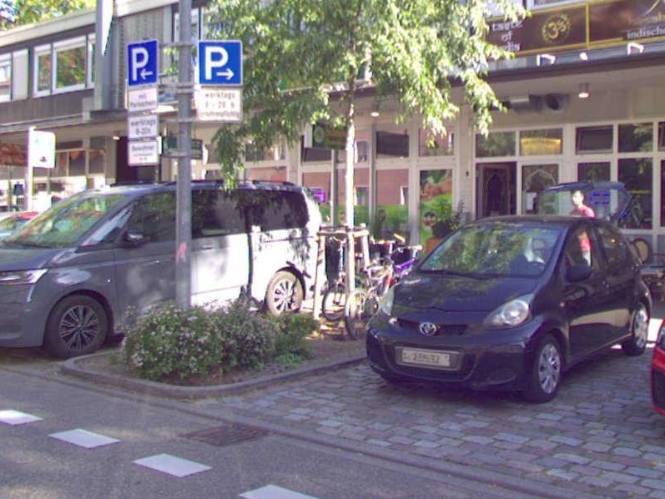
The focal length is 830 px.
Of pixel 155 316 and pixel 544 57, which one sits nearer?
pixel 155 316

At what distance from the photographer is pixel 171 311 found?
10012 mm

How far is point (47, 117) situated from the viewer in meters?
26.5

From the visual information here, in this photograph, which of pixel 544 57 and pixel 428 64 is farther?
pixel 544 57

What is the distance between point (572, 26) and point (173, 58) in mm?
12783

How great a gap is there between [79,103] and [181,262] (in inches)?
667

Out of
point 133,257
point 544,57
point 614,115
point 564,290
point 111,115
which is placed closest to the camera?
point 564,290

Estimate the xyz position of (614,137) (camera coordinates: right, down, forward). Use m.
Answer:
(4.86, -1.88, 14.00)

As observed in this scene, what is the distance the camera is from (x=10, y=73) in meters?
31.5

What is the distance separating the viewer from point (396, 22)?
947cm

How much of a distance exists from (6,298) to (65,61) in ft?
69.3

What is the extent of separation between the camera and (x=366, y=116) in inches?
695

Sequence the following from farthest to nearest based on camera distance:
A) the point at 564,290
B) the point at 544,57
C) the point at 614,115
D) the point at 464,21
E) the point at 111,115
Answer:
the point at 111,115
the point at 614,115
the point at 544,57
the point at 464,21
the point at 564,290

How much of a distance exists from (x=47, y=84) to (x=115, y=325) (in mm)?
21581

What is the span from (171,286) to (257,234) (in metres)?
1.58

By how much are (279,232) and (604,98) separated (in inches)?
257

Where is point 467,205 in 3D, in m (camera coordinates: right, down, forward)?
(2.62, -0.82, 15.90)

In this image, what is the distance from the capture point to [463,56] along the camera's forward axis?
10.1 meters

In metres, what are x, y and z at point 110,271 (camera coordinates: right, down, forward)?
(-2.43, 0.22, 9.36)

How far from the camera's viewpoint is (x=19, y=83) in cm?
2783

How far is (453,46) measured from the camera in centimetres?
1014

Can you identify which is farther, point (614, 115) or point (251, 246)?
point (614, 115)

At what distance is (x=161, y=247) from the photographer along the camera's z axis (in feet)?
32.6
